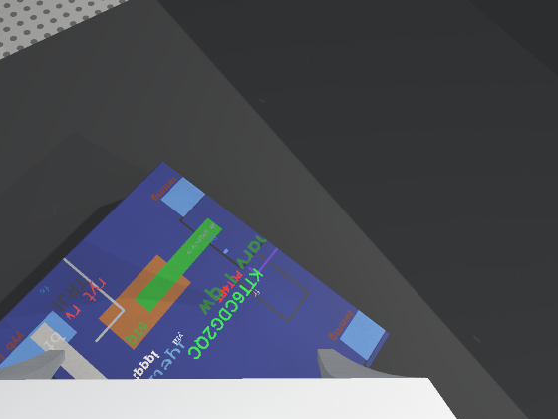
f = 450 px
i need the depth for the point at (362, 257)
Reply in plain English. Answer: The photo places the point at (362, 257) at a depth of 24.6 cm.
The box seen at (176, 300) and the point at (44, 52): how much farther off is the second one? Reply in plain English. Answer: Along the optical axis, the point at (44, 52) is offset behind the box seen at (176, 300) by 7.1 cm.
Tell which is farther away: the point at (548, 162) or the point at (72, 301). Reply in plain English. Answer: Between the point at (548, 162) and the point at (72, 301), the more distant from the lens is the point at (548, 162).
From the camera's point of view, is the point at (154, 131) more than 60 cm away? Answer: No.
